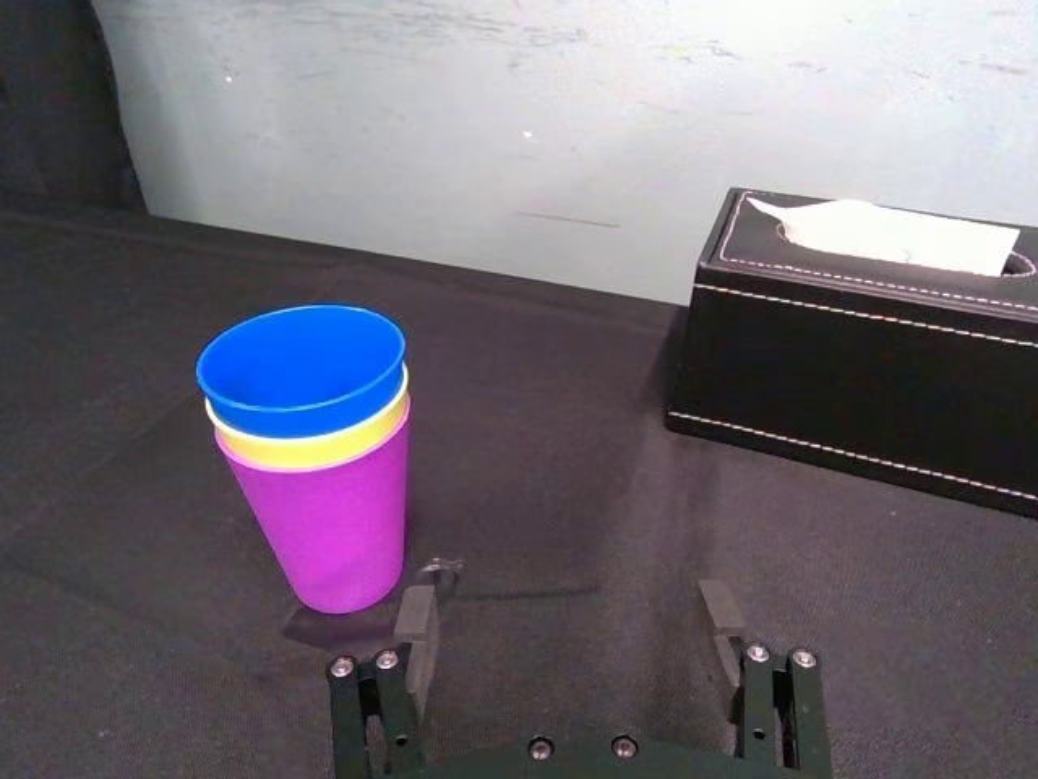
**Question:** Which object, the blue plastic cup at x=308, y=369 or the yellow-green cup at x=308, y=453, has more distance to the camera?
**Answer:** blue plastic cup

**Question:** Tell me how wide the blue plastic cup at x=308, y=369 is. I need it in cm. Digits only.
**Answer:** 5.9

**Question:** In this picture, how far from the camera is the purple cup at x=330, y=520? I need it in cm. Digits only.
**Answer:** 20.6

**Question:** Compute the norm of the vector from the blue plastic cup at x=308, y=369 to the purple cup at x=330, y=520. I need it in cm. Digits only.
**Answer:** 5.7

